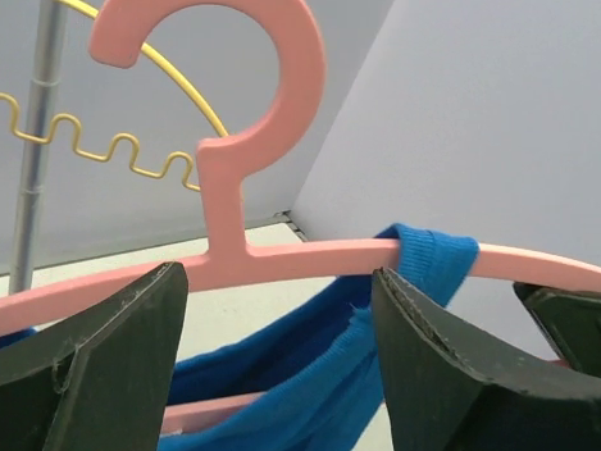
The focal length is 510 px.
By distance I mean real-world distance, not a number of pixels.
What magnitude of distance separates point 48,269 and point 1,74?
0.310 meters

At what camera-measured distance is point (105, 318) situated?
9.9 cm

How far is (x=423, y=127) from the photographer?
35.57 inches

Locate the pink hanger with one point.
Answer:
(222,194)

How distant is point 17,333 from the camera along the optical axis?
20.9cm

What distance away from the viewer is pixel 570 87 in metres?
0.726

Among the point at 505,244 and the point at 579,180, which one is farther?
the point at 505,244

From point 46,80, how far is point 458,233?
69.2 centimetres

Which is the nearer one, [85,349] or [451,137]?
[85,349]

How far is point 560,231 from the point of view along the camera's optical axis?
76.7 centimetres

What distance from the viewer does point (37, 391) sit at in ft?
0.216

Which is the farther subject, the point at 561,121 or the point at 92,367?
the point at 561,121

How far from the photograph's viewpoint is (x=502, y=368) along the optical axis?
77 millimetres

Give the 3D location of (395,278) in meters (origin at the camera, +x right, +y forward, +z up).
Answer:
(0.024, 0.130, -0.014)

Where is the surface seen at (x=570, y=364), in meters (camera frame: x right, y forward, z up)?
(0.140, 0.262, -0.072)

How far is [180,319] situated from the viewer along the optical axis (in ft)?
0.465

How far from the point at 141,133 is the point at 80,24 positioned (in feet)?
0.647

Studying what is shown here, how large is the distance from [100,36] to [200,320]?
68.1cm
